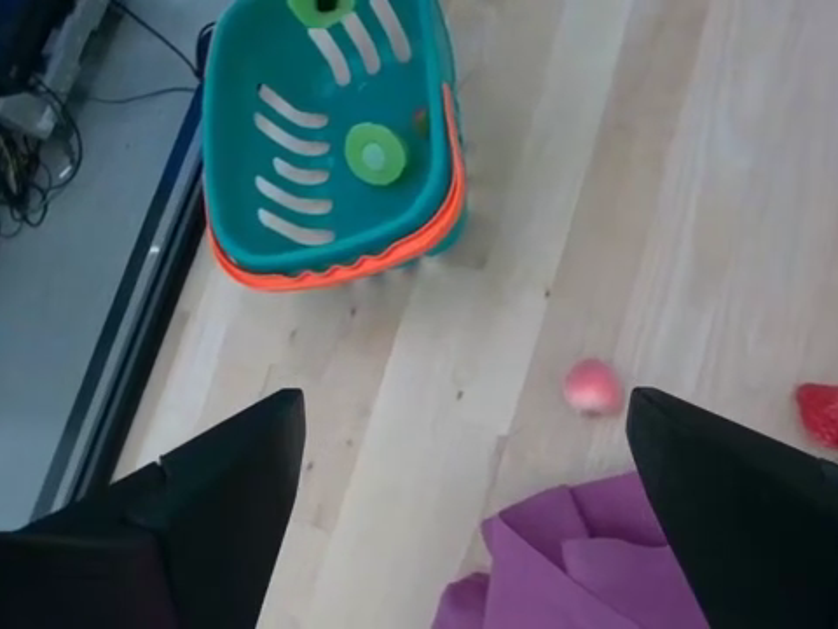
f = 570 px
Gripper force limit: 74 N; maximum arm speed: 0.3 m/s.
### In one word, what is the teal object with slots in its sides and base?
Basket

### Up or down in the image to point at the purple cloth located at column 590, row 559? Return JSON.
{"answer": "down"}

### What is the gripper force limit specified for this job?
The gripper force limit is 74 N.

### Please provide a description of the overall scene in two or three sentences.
The view looks down on a pale wooden surface, with dark gripper fingers entering from the lower corners. A teal slotted container with an orange band around it holds green round items near the top, while a small pinkish-red round object, a red object and some purple fabric lie on the wood. Along the left side, a dark edge separates the wood from a grey area with cables.

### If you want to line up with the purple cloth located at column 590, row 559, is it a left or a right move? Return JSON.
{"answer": "right"}

